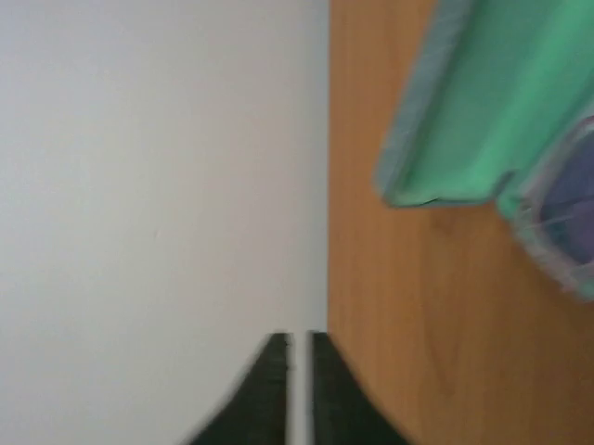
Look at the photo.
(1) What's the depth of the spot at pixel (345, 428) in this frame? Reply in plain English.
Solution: The camera is separated from the spot at pixel (345, 428) by 5.3 centimetres.
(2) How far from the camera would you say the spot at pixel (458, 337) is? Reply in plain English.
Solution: The estimated depth of the spot at pixel (458, 337) from the camera is 23.0 centimetres.
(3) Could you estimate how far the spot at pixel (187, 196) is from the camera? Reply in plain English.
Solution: Seen from the camera, the spot at pixel (187, 196) lies at a depth of 41.8 centimetres.
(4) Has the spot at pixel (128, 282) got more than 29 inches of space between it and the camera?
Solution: No
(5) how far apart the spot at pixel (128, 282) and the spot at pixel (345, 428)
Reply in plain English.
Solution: The actual distance between the spot at pixel (128, 282) and the spot at pixel (345, 428) is close to 39.9 centimetres.
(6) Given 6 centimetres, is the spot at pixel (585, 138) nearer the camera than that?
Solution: No
